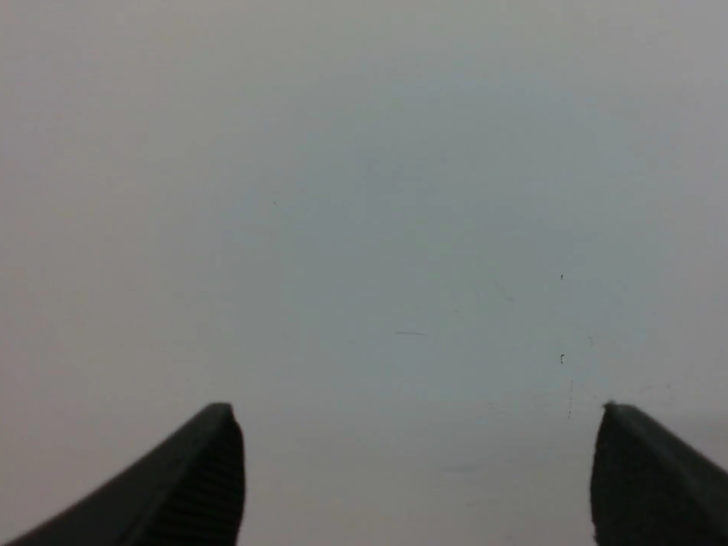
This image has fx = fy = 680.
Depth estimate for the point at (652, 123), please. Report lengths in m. About 0.281 meters
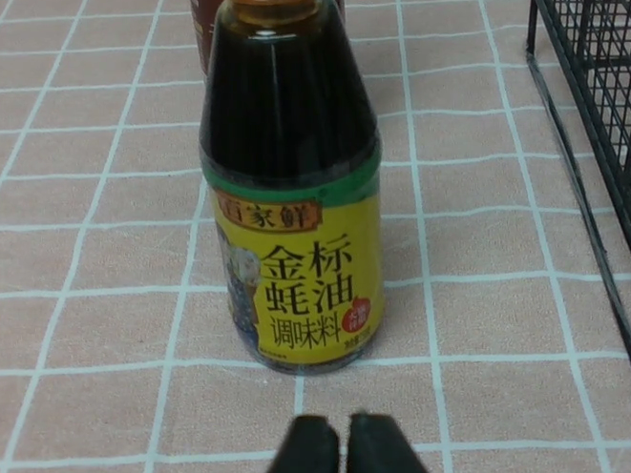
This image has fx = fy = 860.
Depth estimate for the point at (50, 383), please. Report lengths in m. About 0.309 meters
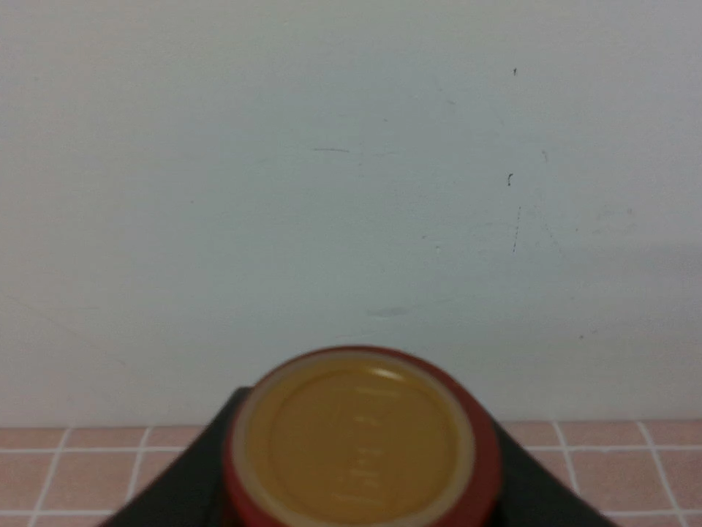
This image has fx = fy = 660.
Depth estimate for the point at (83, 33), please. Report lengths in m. About 0.245 meters
